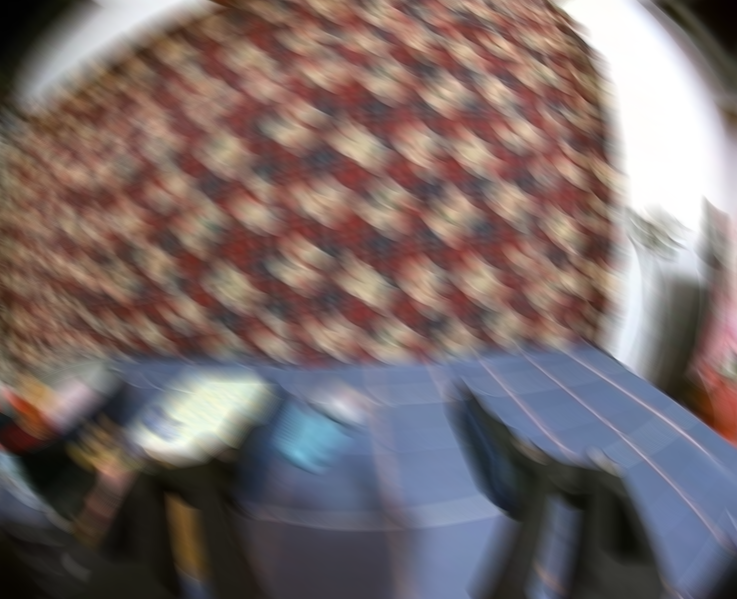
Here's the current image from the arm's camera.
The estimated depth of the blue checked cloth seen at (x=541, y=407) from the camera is 293 millimetres.
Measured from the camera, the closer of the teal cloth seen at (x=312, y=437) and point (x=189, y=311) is the teal cloth seen at (x=312, y=437).
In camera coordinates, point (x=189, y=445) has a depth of 163 millimetres.
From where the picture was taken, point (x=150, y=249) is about 346 millimetres away.
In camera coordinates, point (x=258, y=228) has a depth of 367 millimetres.
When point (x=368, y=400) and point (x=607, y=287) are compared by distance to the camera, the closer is point (x=368, y=400).
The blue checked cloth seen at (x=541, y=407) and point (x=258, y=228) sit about 448 millimetres from each other.
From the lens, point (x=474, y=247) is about 415 millimetres away.
